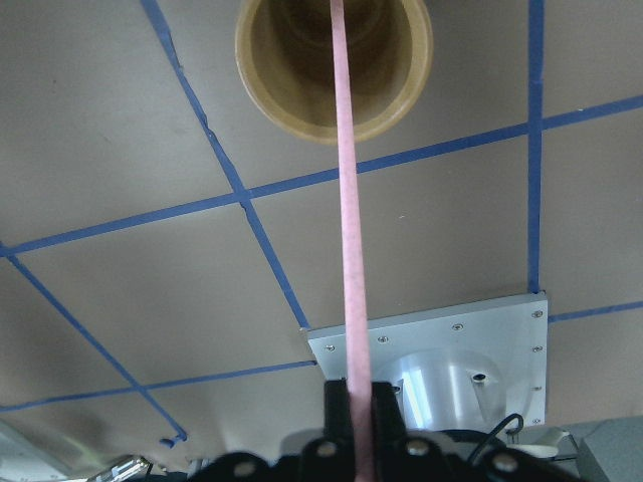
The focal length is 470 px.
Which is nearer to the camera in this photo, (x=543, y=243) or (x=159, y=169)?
(x=159, y=169)

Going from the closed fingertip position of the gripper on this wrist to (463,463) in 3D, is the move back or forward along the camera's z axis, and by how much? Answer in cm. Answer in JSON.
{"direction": "back", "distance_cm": 4.6}

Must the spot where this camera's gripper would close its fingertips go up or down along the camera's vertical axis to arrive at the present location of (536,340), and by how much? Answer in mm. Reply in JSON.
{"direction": "down", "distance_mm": 50}

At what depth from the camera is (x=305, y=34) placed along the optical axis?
0.964ft

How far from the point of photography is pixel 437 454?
0.111 m

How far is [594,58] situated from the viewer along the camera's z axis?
31.7 cm

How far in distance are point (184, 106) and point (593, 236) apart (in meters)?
0.367

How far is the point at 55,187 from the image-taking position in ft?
1.294

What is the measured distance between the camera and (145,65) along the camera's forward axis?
32.6 centimetres

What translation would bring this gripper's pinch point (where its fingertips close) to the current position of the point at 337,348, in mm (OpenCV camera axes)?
(3, 62, 359)

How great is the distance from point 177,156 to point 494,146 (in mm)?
250

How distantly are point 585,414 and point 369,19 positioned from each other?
0.593m

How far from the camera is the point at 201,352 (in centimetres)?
54.5

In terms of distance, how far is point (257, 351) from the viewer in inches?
21.35

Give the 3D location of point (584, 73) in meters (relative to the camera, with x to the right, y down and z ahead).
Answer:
(0.181, -0.117, 0.324)

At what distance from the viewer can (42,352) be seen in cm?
55.1

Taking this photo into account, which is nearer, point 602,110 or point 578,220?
point 602,110

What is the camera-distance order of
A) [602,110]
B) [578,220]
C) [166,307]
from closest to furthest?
[602,110]
[578,220]
[166,307]

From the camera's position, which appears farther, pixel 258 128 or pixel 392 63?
pixel 258 128

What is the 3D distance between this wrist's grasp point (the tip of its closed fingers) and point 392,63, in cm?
16.9

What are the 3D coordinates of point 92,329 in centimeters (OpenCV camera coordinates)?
(-25.7, 9.9, 52.0)

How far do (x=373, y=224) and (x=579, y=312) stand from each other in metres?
0.253

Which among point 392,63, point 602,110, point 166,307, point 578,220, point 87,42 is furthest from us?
point 166,307

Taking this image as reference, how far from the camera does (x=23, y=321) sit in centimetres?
51.3

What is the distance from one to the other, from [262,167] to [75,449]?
0.608 meters

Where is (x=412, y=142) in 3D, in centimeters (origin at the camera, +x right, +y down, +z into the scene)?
(6.9, -7.7, 36.1)

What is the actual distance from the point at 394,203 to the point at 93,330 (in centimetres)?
36.4
